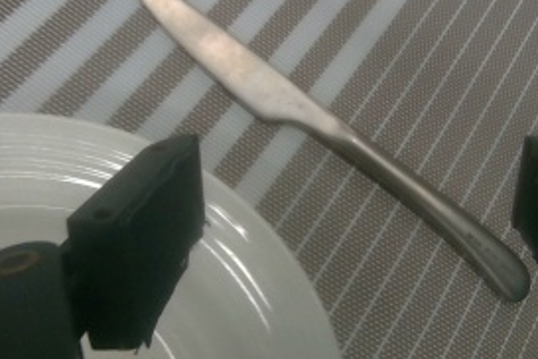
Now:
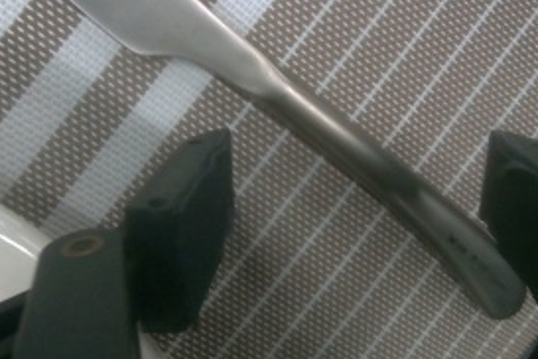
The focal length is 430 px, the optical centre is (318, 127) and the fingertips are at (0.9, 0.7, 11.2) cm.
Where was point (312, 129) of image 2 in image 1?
[371, 164]
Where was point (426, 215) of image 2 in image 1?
[451, 223]
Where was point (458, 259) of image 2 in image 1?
[477, 254]
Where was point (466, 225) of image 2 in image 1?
[479, 229]
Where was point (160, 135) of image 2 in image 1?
[277, 171]
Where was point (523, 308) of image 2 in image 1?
[535, 288]
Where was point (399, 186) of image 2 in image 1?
[430, 202]
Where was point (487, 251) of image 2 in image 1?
[497, 245]
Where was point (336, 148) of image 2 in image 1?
[387, 176]
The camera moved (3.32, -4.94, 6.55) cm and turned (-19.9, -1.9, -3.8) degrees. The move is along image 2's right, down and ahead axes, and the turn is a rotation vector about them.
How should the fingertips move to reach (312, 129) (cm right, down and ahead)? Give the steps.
In image 1: (371, 164)
Lens distortion: small
With the camera's turn undone = (371, 164) rotated by (19.9, 1.9, 3.8) degrees = (390, 16)
Shift in y = 16 - 129 = -113 px
Pixels from centre = 16 - 127 = -111 px
Depth = (focal length * move down - pixels from centre * move ahead) / shift = (430 * (-4.94) - (-111) * 6.55) / (-113) = (-2124.2 - (-727.05)) / (-113) = -1397.15 / (-113) = 12.4 cm
Right of the camera = (x - centre x) * depth / focal length = (312 - 318) * 12.4 / 430 = -0.2 cm
Down from the camera = (y - centre y) * depth / focal length = (129 - 127) * 12.4 / 430 = 0.1 cm
Offset = (right, down, depth) - fingertips = (-0.2, 0.1, 12.4) - (0.9, 0.7, 11.2) = (-1.1, -0.6, 1.2) cm
If I closed now, would that point be between the fingertips? maybe
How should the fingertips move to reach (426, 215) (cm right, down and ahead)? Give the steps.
In image 1: (451, 223)
Lens distortion: small
With the camera's turn undone = (451, 223) rotated by (19.9, 1.9, 3.8) degrees = (462, 81)
Shift in y = 81 - 215 = -134 px
Pixels from centre = 81 - 127 = -46 px
Depth = (focal length * move down - pixels from centre * move ahead) / shift = (430 * (-4.94) - (-46) * 6.55) / (-134) = (-2124.2 - (-301.3)) / (-134) = -1822.9 / (-134) = 13.6 cm
Right of the camera = (x - centre x) * depth / focal length = (426 - 318) * 13.6 / 430 = 3.4 cm
Down from the camera = (y - centre y) * depth / focal length = (215 - 127) * 13.6 / 430 = 2.8 cm
Offset = (right, down, depth) - fingertips = (3.4, 2.8, 13.6) - (0.9, 0.7, 11.2) = (2.5, 2.1, 2.4) cm
If I closed now, would that point be between the fingertips? no
